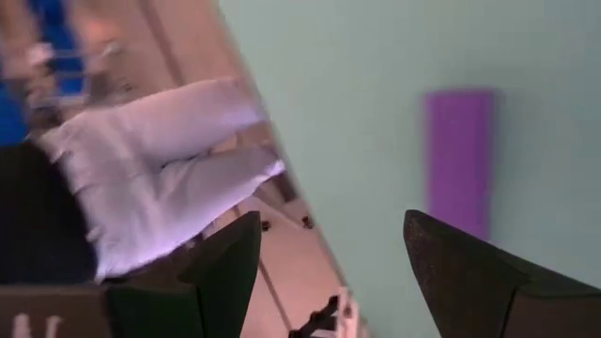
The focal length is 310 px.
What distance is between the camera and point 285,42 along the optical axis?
0.198 meters

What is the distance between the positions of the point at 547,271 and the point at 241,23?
0.737 feet

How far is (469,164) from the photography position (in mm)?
130

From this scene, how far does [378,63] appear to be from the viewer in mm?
158

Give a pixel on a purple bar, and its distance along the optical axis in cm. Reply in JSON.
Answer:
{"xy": [461, 161], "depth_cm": 13.1}

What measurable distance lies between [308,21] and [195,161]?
0.535 m

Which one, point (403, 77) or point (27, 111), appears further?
point (27, 111)

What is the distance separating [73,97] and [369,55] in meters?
3.406

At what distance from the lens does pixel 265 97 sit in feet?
0.747

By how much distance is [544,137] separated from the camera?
11.9 cm

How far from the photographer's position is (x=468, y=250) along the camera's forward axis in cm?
7.3

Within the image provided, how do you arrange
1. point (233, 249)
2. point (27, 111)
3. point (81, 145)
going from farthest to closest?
point (27, 111) → point (81, 145) → point (233, 249)

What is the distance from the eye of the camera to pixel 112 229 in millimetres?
552

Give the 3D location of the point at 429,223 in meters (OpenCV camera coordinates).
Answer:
(0.039, 0.016, 0.092)

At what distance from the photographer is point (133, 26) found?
1974mm

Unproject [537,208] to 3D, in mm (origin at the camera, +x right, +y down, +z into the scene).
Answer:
(99, 16, 127)

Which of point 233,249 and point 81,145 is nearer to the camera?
point 233,249

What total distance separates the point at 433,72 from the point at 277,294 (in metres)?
1.707
